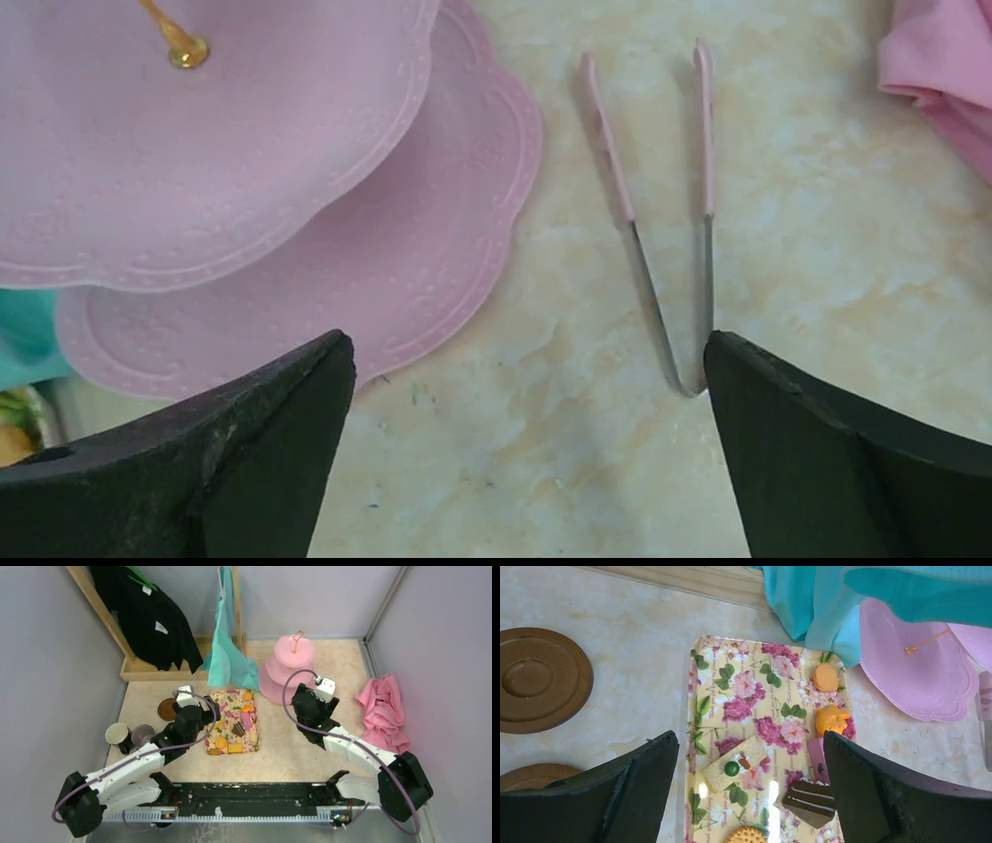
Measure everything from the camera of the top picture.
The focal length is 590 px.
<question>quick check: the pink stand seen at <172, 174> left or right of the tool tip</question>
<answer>left</answer>
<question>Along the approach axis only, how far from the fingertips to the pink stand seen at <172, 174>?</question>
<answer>2.8in</answer>
